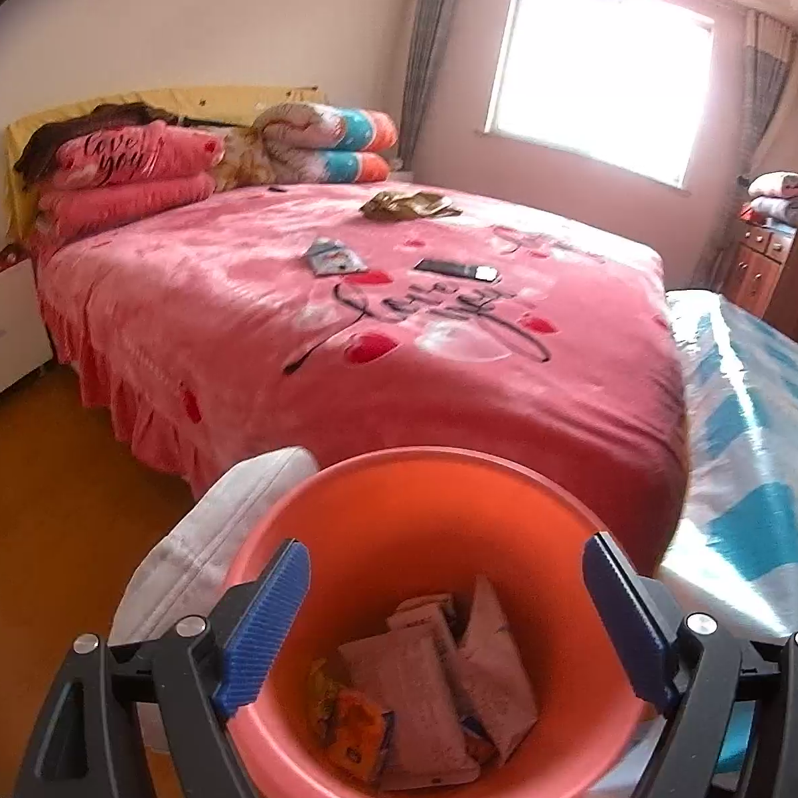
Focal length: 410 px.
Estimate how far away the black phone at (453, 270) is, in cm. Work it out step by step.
True size: about 14.8 cm
Edges: (415, 265), (500, 276)
Size in the image = sqrt((500 - 415)^2 + (276 - 265)^2) = 86 px
Depth = focal length * true size / size in the image = 410 * 14.8 / 86 = 70.6 cm
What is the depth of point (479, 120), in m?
2.30
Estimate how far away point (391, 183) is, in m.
1.86
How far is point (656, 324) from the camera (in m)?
0.62
